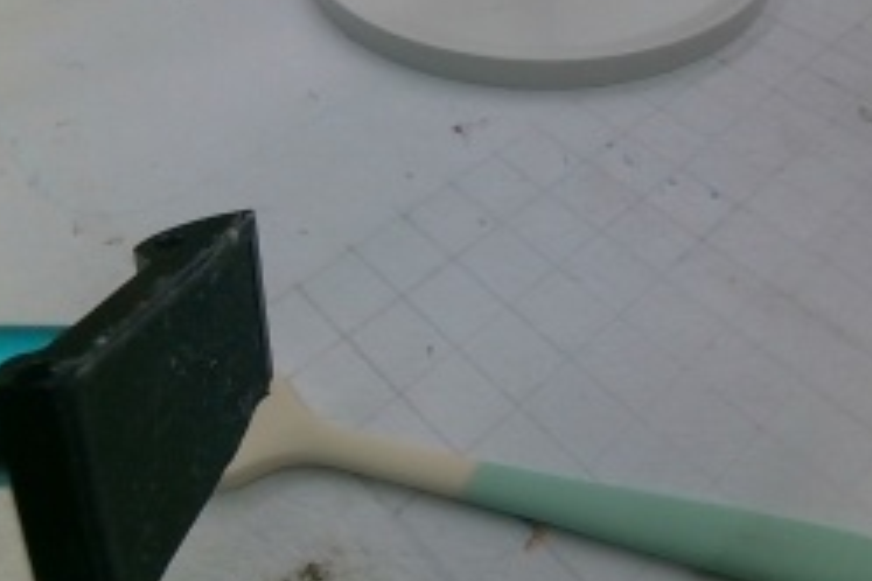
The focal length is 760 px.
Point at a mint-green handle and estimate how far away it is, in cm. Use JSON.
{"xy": [849, 568], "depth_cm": 16.2}
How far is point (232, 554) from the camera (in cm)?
16.7
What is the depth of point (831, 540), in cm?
16.7
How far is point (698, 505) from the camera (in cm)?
17.4
